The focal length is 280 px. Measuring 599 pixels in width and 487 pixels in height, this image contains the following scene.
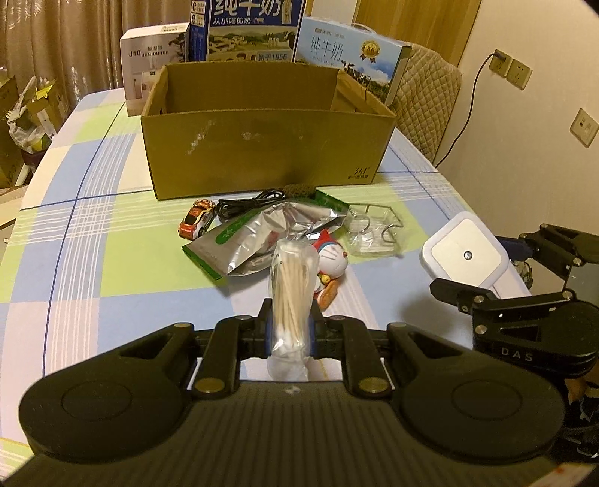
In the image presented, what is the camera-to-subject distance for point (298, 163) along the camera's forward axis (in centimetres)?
37.1

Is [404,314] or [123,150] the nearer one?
[404,314]

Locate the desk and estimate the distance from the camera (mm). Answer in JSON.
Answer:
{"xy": [93, 262], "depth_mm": 273}

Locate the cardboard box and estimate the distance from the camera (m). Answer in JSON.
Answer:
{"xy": [261, 149], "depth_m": 0.336}

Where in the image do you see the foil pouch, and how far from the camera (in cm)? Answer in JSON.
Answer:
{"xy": [258, 235], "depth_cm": 28.8}

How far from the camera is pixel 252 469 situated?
3.6cm

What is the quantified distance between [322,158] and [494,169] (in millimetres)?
813

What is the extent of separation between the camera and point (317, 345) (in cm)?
9.7

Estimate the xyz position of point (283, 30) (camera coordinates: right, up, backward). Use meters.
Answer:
(-0.019, 0.443, -0.482)

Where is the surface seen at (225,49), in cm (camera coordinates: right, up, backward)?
(-13.1, 36.8, -44.8)

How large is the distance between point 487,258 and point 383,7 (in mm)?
823

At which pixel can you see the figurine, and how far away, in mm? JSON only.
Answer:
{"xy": [331, 262], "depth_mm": 280}

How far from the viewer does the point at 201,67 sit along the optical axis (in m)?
0.401

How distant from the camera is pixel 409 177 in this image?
1.605ft

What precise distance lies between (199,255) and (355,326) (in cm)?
22.4

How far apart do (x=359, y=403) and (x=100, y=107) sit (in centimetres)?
74.4

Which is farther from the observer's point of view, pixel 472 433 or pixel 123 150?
pixel 123 150

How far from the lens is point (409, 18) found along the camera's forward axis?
627mm

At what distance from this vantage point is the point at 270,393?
0.057m

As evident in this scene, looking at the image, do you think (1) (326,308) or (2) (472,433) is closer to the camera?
(2) (472,433)

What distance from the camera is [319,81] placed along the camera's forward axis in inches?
18.98
